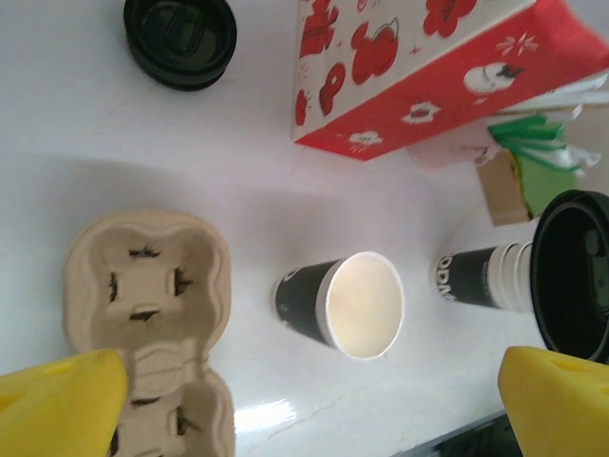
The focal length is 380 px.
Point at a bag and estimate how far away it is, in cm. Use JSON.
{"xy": [419, 71], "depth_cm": 27.7}
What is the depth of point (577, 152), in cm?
38.6
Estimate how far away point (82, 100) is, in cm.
30.3
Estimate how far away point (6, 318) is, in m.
0.26
